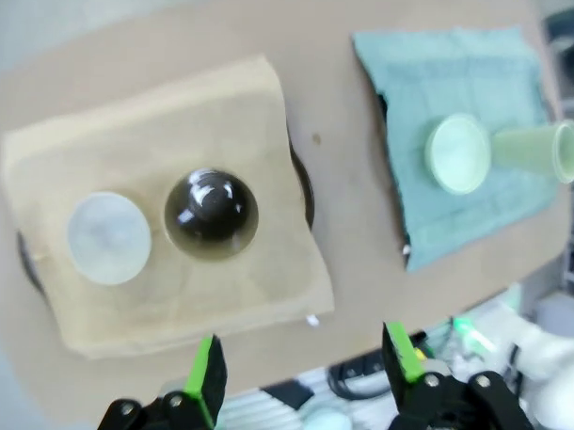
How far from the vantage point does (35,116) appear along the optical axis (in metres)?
0.34

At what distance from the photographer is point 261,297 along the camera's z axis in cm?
45.3

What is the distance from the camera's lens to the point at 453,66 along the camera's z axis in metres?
0.46

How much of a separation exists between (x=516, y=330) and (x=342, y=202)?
0.54 metres

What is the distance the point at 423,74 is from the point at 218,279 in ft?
1.37

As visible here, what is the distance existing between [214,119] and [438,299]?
45.1 centimetres

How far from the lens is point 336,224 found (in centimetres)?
49.2

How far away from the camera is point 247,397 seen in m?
0.69

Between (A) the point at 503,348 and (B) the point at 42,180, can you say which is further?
(A) the point at 503,348

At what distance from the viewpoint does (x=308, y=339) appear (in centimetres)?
49.4

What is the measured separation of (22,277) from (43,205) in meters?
0.11

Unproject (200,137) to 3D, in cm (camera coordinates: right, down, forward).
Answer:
(-10.8, -9.8, 41.4)

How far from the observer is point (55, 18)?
0.33m

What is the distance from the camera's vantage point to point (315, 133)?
0.47 m

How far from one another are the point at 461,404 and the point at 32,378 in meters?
0.59

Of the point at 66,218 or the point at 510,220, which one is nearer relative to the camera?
the point at 66,218

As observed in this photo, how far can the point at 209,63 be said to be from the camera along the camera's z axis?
413mm

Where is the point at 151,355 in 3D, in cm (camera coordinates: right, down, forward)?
(-20.1, 21.0, 45.4)

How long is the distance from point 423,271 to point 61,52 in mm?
624

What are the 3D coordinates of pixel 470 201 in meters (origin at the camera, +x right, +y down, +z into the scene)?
(0.296, -0.022, 0.499)
